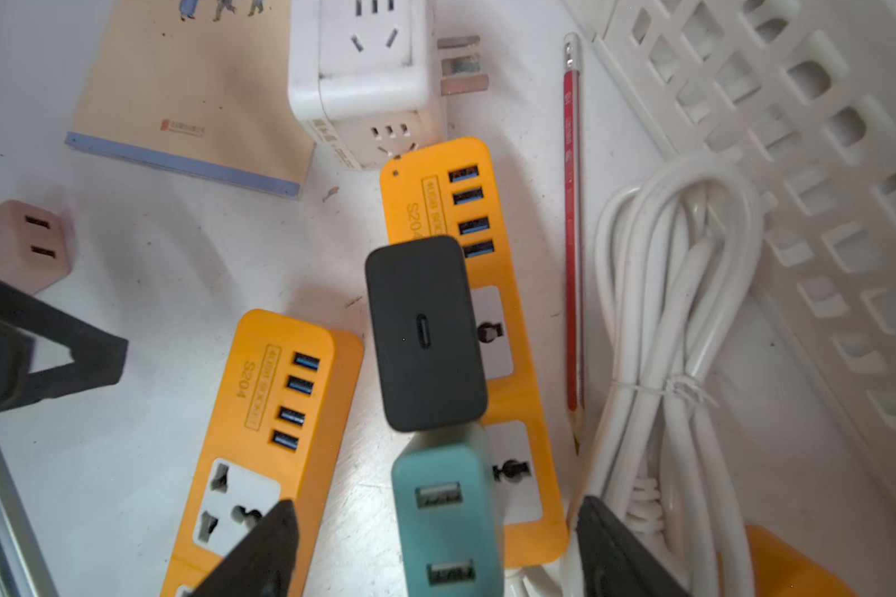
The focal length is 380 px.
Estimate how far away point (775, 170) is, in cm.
12.8
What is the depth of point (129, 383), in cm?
20.2
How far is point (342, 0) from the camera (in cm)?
14.7
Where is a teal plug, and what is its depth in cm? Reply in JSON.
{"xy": [450, 522], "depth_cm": 10.0}
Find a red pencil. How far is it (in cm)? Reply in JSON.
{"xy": [570, 219], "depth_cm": 17.8}
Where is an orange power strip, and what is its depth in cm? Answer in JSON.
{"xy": [430, 202], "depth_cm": 15.9}
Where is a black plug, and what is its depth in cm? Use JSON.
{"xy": [426, 330], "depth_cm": 10.2}
